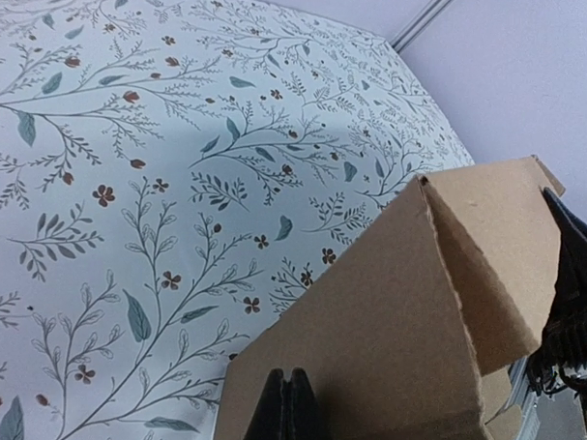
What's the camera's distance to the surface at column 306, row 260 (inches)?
11.2 inches
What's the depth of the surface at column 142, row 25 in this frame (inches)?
12.0 inches
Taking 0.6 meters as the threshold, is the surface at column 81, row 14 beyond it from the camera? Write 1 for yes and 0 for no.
0
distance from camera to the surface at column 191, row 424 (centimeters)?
17.6 centimeters
